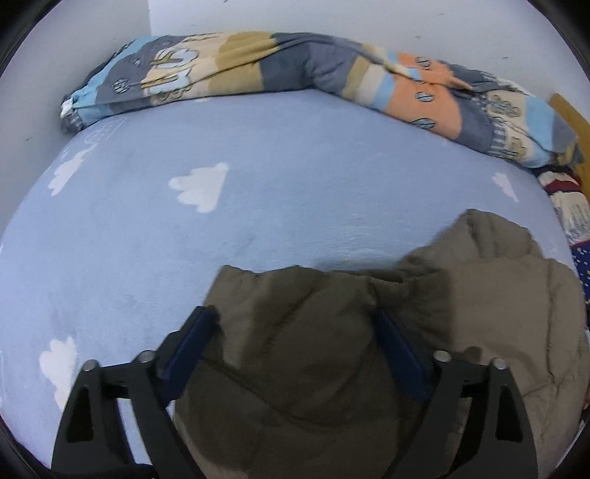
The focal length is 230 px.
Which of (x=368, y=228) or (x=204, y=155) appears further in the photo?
(x=204, y=155)

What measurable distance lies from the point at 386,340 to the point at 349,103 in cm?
47.3

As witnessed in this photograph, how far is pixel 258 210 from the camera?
234 mm

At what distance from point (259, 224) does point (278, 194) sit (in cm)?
4.7

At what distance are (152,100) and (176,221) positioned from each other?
400 millimetres

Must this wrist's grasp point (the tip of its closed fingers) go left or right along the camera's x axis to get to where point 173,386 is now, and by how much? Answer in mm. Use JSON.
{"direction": "left", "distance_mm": 43}

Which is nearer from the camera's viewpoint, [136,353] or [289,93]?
[136,353]

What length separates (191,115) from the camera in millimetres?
349

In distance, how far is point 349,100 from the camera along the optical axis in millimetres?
407

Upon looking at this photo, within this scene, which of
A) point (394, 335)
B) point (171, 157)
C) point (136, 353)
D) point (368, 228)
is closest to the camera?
point (394, 335)

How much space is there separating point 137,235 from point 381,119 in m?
0.460

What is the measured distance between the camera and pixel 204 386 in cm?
10.0

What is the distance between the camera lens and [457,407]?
39 mm

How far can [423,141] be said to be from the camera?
358mm

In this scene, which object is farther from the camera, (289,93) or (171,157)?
(289,93)

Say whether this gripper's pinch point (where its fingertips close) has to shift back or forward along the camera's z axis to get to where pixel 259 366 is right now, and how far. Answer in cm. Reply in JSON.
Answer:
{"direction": "back", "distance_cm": 3.1}

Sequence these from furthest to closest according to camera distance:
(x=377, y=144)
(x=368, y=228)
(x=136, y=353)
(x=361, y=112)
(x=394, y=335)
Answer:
(x=361, y=112)
(x=377, y=144)
(x=368, y=228)
(x=136, y=353)
(x=394, y=335)

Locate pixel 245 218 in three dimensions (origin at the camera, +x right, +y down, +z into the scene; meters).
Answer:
(-0.049, -0.029, 0.227)

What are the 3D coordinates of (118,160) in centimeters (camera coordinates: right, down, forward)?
(-30.1, -14.9, 28.1)

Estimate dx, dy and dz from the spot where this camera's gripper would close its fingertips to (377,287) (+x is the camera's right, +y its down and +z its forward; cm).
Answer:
(4.7, -1.2, -1.2)

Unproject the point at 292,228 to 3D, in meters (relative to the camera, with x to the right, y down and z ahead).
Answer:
(-0.001, -0.019, 0.226)

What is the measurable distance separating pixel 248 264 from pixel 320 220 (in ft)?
0.292

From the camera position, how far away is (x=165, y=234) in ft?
0.693

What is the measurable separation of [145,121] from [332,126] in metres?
0.388

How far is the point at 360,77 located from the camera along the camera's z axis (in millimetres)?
342

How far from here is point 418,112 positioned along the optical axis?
1.149 feet

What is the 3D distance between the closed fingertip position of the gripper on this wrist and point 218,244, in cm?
11.2
